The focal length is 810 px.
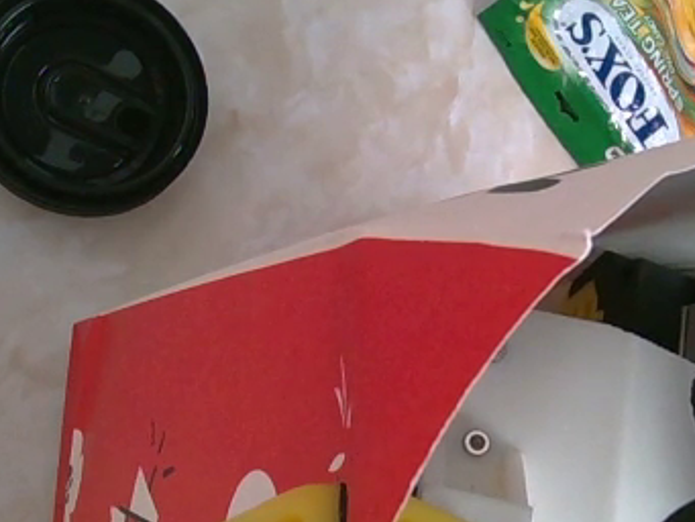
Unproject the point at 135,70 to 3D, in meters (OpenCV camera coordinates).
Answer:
(-0.085, -0.077, 0.320)

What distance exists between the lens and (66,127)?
0.306 m

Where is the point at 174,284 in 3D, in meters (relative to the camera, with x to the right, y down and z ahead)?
(-0.072, 0.010, 0.336)

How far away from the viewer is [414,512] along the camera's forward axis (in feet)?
0.278

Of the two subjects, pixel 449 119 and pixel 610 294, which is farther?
pixel 449 119

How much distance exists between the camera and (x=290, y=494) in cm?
8.8

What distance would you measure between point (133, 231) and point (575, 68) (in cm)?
23.7

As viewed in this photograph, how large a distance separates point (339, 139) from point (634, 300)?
0.192 m

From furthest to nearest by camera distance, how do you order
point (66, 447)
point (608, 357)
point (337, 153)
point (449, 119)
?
point (449, 119)
point (337, 153)
point (66, 447)
point (608, 357)

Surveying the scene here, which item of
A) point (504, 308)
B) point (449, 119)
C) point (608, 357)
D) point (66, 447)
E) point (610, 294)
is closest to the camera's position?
point (504, 308)

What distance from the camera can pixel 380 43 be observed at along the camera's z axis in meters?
0.395

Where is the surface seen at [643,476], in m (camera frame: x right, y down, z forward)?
(0.061, 0.044, 0.165)

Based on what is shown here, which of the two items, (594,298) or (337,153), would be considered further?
(337,153)

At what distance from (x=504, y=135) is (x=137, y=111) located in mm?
191

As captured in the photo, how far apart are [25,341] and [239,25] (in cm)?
16.8

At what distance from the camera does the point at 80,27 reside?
307mm

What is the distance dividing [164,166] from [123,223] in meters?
0.037

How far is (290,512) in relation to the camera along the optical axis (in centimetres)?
8.4

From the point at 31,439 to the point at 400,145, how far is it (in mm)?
209

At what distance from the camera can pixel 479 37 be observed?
0.420m

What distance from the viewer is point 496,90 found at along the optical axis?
1.369 ft

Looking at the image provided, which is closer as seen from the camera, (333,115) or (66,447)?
(66,447)

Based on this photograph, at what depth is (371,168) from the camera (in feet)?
1.252
